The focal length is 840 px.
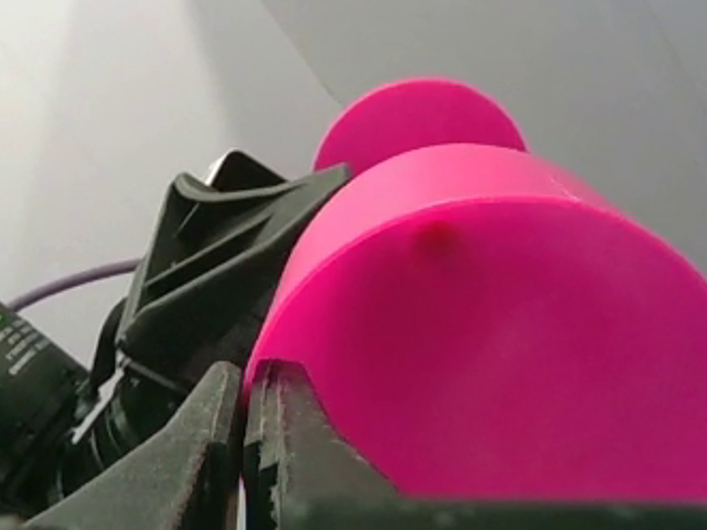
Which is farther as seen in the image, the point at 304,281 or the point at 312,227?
the point at 312,227

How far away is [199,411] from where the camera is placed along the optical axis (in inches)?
4.40

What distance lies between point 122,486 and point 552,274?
92 millimetres

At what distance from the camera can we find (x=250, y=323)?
10.17 inches

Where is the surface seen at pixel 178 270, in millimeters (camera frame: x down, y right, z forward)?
(2, -55, 261)

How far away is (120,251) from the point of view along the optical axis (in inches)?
35.59

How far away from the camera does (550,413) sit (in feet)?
0.524

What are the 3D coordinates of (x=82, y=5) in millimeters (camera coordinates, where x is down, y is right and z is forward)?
(-289, -302, 919)

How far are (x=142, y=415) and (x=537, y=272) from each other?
7.38 inches

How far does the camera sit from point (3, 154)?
86.0cm

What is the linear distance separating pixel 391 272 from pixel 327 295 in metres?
0.013

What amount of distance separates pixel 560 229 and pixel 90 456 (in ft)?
0.788

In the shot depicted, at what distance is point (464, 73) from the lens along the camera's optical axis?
90.1cm

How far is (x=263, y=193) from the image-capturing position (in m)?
0.263

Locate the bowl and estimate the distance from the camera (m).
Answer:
[507,336], 0.159 m

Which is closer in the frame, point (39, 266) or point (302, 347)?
point (302, 347)

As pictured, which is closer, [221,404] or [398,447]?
[221,404]

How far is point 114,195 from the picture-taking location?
2.980 ft
